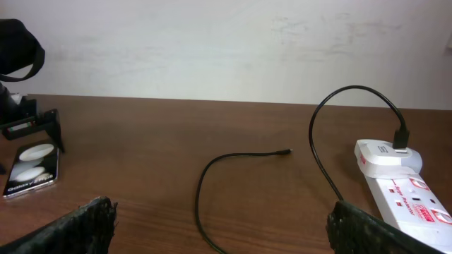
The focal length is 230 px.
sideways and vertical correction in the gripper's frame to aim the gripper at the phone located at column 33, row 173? left: 327 mm, down: 163 mm
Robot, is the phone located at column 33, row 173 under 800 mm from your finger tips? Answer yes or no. yes
